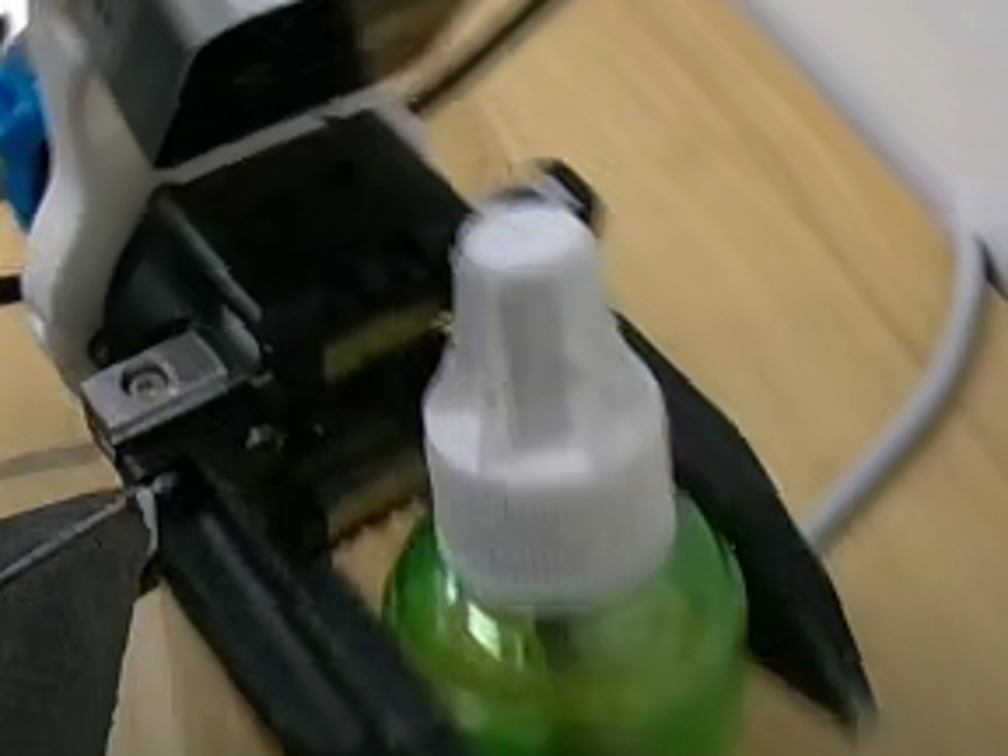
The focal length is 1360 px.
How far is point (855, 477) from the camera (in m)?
0.340
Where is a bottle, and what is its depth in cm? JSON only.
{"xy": [565, 607], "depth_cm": 15.4}
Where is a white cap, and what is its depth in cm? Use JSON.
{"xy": [544, 414], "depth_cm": 14.4}
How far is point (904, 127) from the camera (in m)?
0.453
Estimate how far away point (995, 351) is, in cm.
36.5
